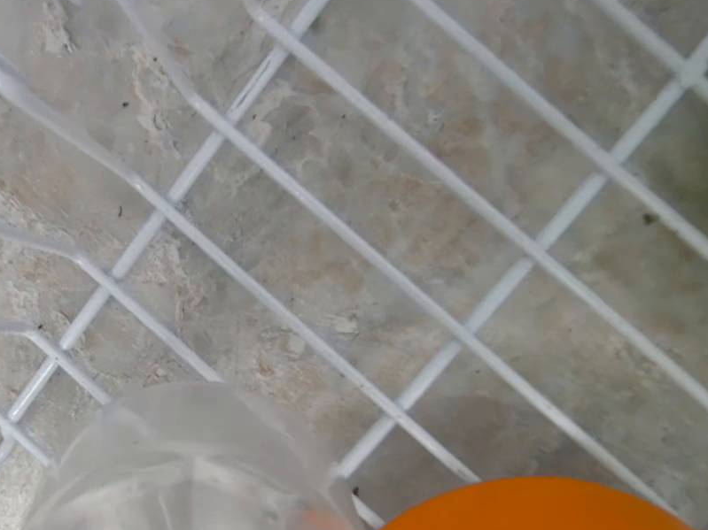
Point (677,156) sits 19.8 centimeters from the camera.
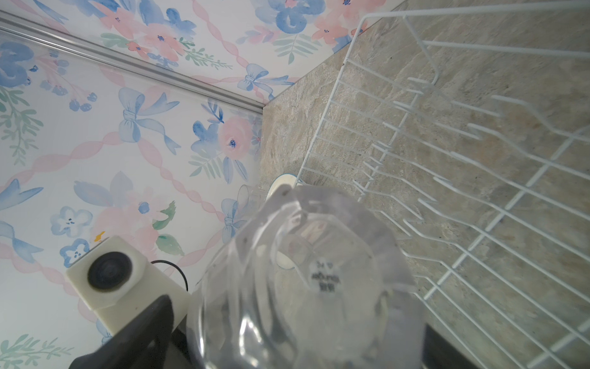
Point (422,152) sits 31.9 centimeters from the camera.
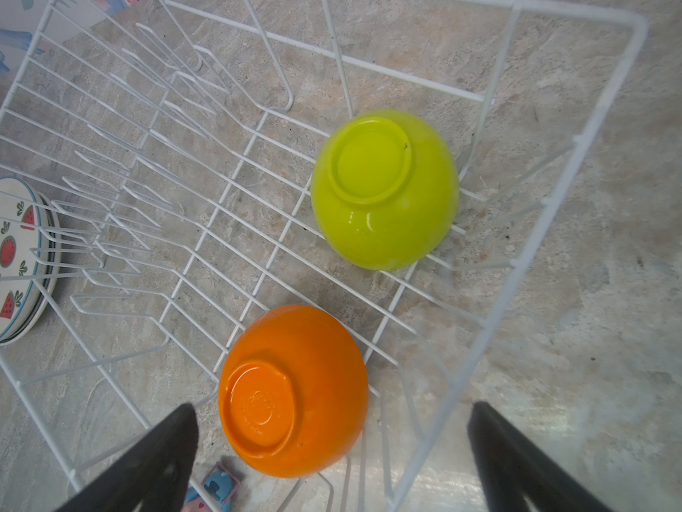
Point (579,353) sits 19.8 centimeters from the camera.
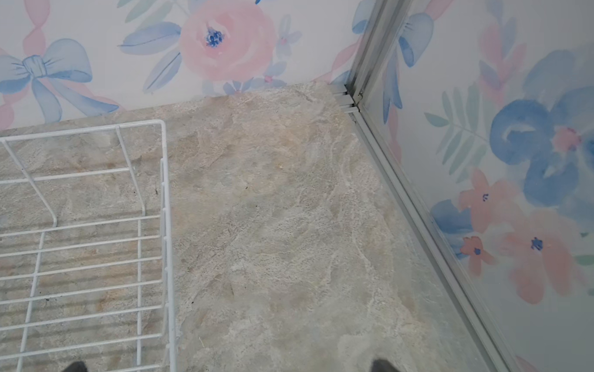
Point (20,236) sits 29.1 centimeters from the camera.
